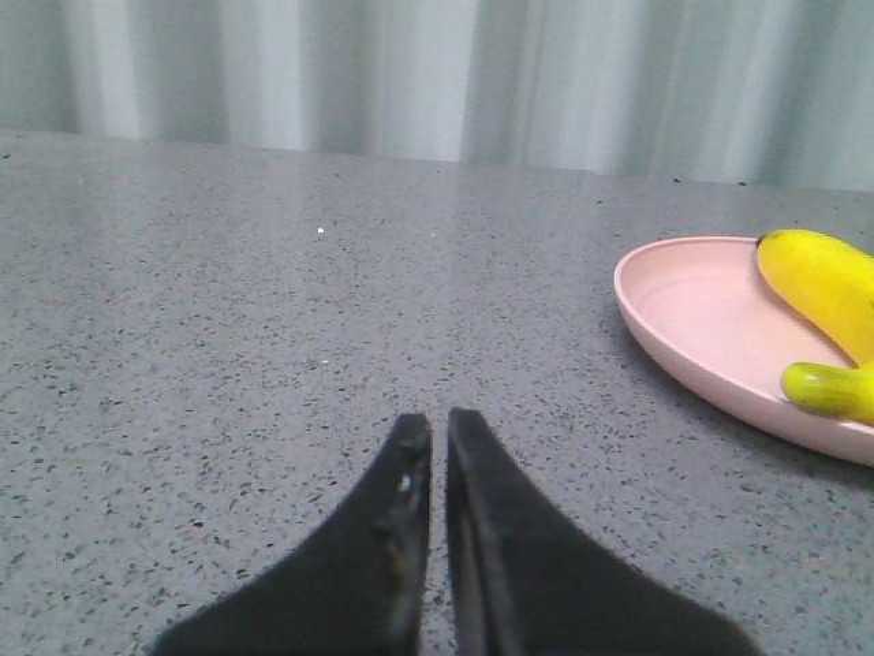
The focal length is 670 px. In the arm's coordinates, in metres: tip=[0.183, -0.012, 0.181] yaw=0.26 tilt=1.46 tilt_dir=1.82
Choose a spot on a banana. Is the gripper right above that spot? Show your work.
Banana: at (824, 276)
Where the gripper would land: below the picture
Gap right in the picture ≈ 0.196 m
Gap up in the picture ≈ 0.210 m
Picture right, in the arm's axes = (cos(yaw), sin(yaw)) = (cos(0.26), sin(0.26)) = (0.966, 0.257)
Picture up, in the arm's axes = (-sin(yaw), cos(yaw)) = (-0.257, 0.966)
Move = gap right · picture right + gap up · picture up = 0.196 · (0.966, 0.257) + 0.210 · (-0.257, 0.966) = (0.135, 0.253) m
New position = tip + move = (0.183, -0.012) + (0.135, 0.253) = (0.318, 0.241) m
Distance to move = √(0.135² + 0.253²) = 0.287 m
Lined up (within 0.02 m)? 0.287 ≥ 0.02, so no
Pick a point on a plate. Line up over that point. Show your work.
Plate: at (699, 308)
Where the gripper would land: below the picture
Gap right in the picture ≈ 0.153 m
Gap up in the picture ≈ 0.229 m
Picture right, in the arm's axes = (cos(yaw), sin(yaw)) = (cos(0.26), sin(0.26)) = (0.966, 0.257)
Picture up, in the arm's axes = (-sin(yaw), cos(yaw)) = (-0.257, 0.966)
Move = gap right · picture right + gap up · picture up = 0.153 · (0.966, 0.257) + 0.229 · (-0.257, 0.966) = (0.089, 0.261) m
New position = tip + move = (0.183, -0.012) + (0.089, 0.261) = (0.272, 0.249) m
Distance to move = √(0.089² + 0.261²) = 0.276 m
Lined up before moving (within 0.02 m)? 0.276 ≥ 0.02, so no
